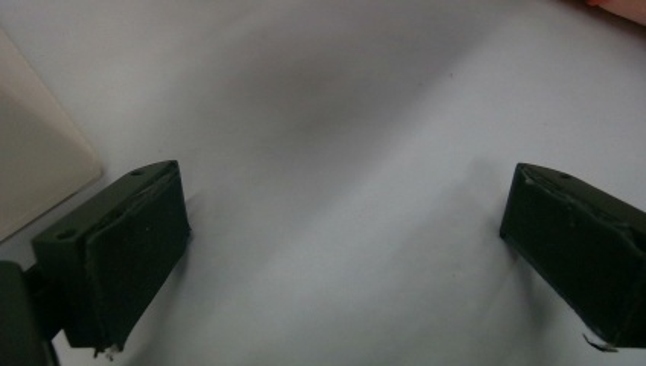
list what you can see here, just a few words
two gripper fingers, pale surface, beige object, bit of orange
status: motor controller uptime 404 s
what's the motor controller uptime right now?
the motor controller uptime is 404 s.
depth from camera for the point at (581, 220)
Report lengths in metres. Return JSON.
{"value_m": 0.062}
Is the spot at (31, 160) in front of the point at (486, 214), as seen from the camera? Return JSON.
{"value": true}
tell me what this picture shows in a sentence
two dark gripper fingers are held open over a mostly empty pale surface, with parts of other objects poking in at the top right and left edges.
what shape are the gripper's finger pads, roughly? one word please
rectangular
